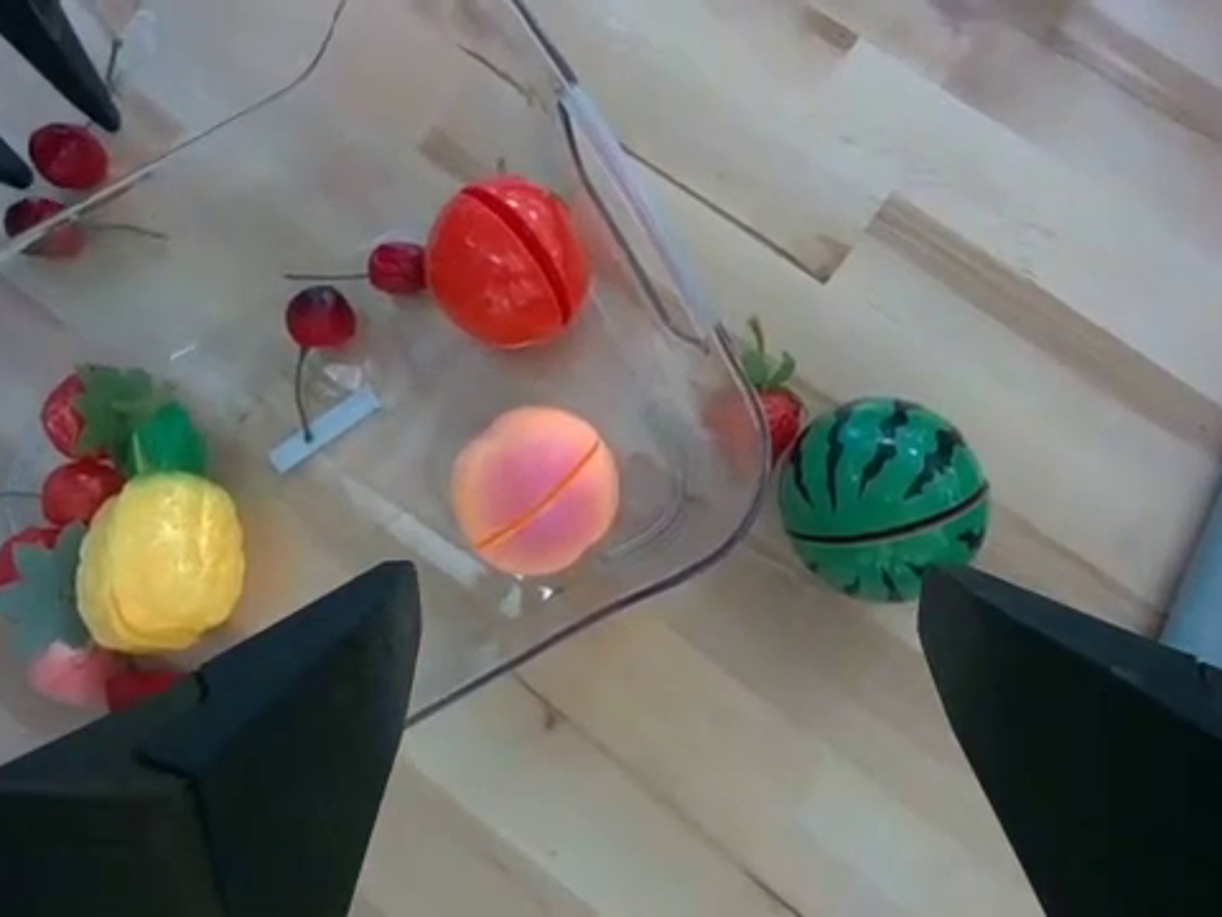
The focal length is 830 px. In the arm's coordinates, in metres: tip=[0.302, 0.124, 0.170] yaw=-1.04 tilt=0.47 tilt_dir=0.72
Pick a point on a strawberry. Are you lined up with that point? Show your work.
Strawberry: at (754, 406)
Where the gripper would land: (696, 560)
Gap right in the picture ~ 0.021 m
Gap up in the picture ~ 0.054 m
Picture right, in the arm's axes = (cos(yaw), sin(yaw)) = (cos(-1.04), sin(-1.04)) = (0.506, -0.862)
Picture up, in the arm's axes = (-sin(yaw), cos(yaw)) = (0.862, 0.506)
Move = gap right * picture right + gap up * picture up = 0.021 * (0.506, -0.862) + 0.054 * (0.862, 0.506) = (0.057, 0.009) m
Goal = tip + move = (0.302, 0.124) + (0.057, 0.009) = (0.359, 0.133) m
Distance to move = sqrt(0.057**2 + 0.009**2) = 0.058 m
Lined up (within 0.02 m)? 0.058 >= 0.02, so no
